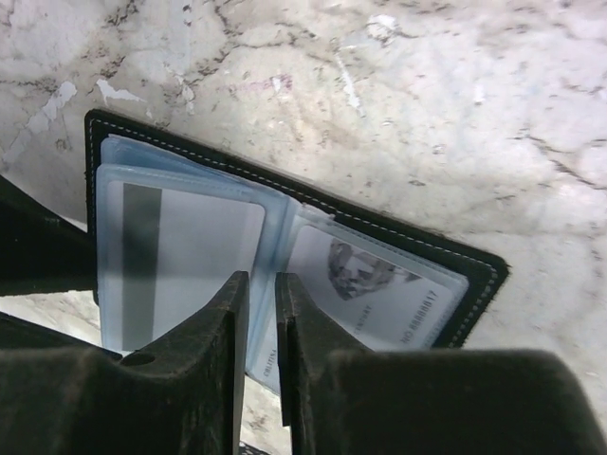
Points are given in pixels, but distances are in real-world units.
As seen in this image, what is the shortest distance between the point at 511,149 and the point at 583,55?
2.7cm

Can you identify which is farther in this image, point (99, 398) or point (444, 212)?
point (444, 212)

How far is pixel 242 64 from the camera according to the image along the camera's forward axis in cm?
13.0

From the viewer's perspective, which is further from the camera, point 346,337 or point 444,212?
point 444,212

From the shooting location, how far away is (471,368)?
3.4 centimetres

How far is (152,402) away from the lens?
45 mm

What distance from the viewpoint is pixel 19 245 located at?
140mm

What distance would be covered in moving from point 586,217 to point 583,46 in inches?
1.84

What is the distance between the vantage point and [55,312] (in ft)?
0.740

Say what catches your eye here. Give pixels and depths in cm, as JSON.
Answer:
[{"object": "portrait credit card", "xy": [372, 295], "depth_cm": 14.1}, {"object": "striped credit card", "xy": [163, 261], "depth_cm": 15.3}]

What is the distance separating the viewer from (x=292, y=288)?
0.404 feet

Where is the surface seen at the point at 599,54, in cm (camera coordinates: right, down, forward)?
(7.2, -4.2, 10.3)

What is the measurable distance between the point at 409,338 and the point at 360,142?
0.226 feet

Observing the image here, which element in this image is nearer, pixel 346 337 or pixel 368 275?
pixel 346 337

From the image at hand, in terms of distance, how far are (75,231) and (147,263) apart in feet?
0.091

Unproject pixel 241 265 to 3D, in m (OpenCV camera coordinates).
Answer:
(-0.023, 0.014, 0.150)

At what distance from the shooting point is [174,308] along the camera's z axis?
0.164 m

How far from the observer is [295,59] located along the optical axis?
4.90 inches
